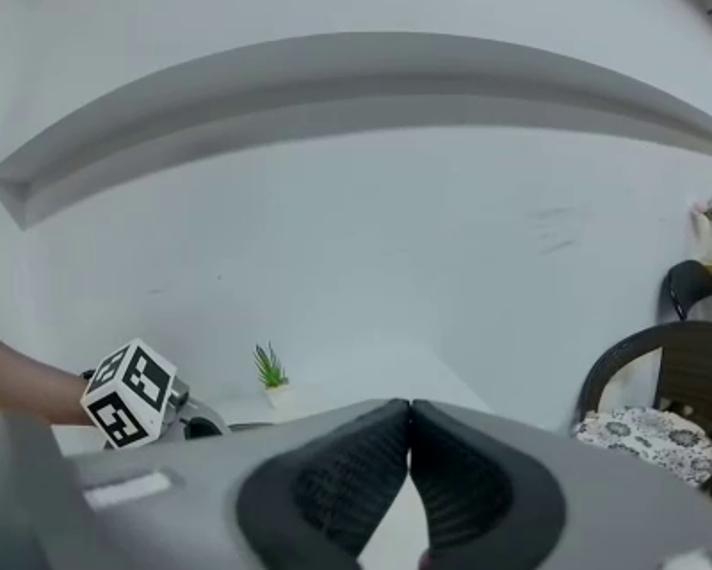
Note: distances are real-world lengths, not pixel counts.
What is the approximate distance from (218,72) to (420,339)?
788 mm

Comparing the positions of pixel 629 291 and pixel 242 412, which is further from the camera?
pixel 629 291

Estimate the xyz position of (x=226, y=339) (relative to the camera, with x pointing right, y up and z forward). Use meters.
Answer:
(-0.313, -0.131, 0.638)

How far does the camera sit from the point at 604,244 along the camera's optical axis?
2.112 feet

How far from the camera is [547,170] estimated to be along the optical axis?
0.619 metres

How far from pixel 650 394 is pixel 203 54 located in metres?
1.856

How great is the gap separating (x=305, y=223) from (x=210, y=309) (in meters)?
0.304

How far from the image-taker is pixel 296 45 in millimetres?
447

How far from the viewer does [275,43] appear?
433mm

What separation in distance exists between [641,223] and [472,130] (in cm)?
78.4

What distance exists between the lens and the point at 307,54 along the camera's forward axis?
48.1cm

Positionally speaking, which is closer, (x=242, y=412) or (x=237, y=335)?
(x=242, y=412)

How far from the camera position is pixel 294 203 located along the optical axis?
0.613m

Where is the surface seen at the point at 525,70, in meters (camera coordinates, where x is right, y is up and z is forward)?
(0.456, 0.615, 0.526)

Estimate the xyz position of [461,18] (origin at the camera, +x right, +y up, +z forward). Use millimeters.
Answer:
(215, 623, 423)

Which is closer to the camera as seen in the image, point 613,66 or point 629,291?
point 613,66

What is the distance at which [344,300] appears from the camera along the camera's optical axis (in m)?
0.636

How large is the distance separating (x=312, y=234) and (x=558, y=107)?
2.831 ft

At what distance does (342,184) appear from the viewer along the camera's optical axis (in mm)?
611

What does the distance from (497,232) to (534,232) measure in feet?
0.418

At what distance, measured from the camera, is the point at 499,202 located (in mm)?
624
